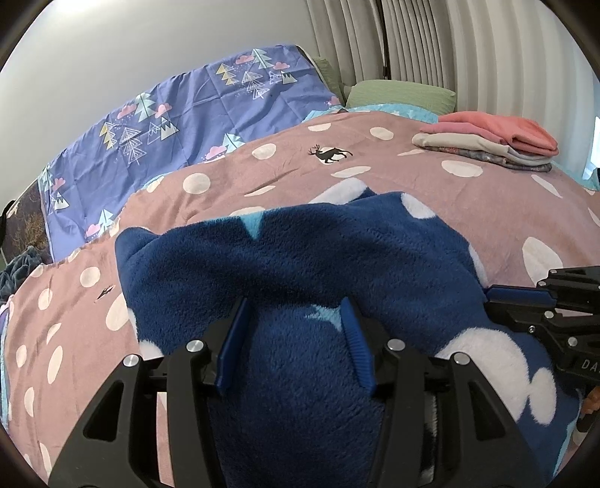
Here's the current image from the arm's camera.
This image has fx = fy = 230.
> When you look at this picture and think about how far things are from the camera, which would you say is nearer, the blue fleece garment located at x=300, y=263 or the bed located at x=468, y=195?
blue fleece garment
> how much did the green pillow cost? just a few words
can't tell from the photo
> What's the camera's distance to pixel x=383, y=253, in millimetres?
122
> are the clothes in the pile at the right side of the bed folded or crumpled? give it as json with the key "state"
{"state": "folded"}
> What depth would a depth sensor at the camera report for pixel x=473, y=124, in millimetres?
298
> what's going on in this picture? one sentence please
black grippers are holding up a dark blue fleece cloth with white spots in front of a bed with a pink polka dot cover, a green pillow and a small stack of folded fabric.
